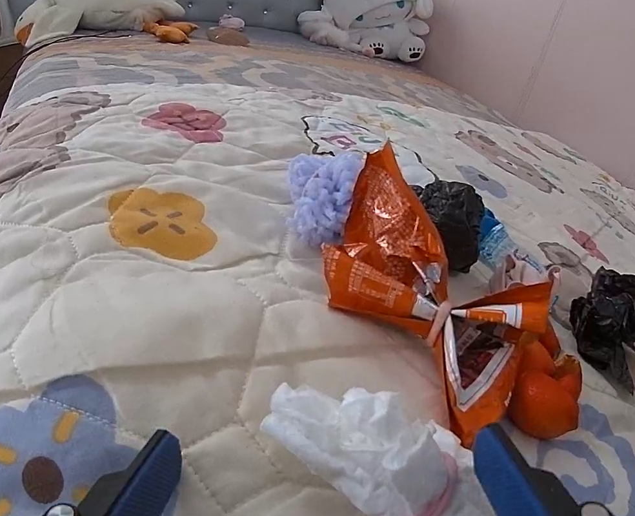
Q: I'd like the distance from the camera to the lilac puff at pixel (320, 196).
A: 0.239 meters
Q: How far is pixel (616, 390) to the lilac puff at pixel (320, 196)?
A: 0.253 meters
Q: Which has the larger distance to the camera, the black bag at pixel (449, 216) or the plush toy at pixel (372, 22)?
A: the plush toy
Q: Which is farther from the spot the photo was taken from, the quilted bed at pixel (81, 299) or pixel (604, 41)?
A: pixel (604, 41)
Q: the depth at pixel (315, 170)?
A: 0.254 meters
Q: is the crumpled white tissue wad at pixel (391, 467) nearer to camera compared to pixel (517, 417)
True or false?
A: true
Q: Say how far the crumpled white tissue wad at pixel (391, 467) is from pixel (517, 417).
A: 0.113 meters
